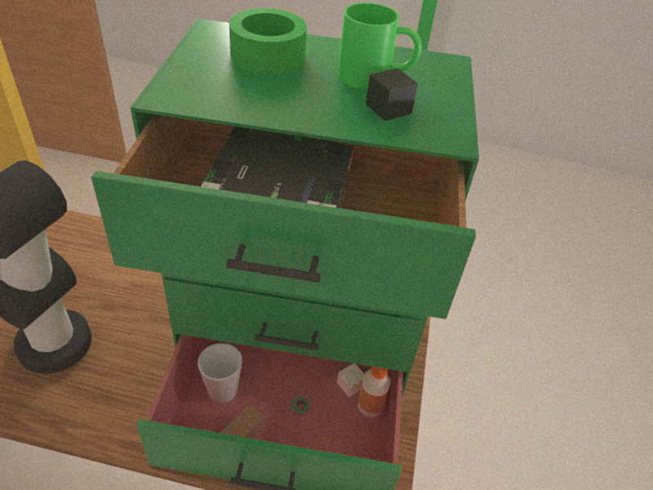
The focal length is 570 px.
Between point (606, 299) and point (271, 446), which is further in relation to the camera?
point (606, 299)

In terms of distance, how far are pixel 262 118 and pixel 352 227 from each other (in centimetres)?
20.3

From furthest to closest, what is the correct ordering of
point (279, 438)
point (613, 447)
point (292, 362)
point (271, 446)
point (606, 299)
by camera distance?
point (606, 299) > point (613, 447) > point (292, 362) > point (279, 438) > point (271, 446)

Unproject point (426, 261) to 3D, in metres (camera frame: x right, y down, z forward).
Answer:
(0.112, 0.019, 0.639)

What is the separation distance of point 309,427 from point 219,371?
0.208m

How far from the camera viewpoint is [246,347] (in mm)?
1191

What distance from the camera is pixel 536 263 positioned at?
8.859 ft

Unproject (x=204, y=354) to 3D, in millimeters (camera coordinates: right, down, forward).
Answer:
(-228, 203, 1061)

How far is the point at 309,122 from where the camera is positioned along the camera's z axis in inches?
28.36

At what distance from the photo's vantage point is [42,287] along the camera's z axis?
3.281 ft

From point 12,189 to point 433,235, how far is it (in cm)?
63.1

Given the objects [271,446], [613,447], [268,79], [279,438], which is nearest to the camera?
[268,79]

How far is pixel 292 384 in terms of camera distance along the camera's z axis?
113.7cm

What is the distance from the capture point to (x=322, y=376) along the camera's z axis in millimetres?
1155

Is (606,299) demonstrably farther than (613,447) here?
Yes

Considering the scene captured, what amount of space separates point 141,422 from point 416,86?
2.166 ft

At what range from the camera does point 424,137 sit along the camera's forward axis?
0.716 meters

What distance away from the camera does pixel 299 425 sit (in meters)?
1.076

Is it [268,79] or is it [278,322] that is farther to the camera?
[278,322]

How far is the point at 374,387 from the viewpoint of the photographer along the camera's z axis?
40.74 inches

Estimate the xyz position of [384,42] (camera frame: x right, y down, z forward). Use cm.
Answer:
(7.7, -26.6, 74.9)

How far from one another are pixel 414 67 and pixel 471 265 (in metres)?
1.924

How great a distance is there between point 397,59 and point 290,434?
68.9 centimetres
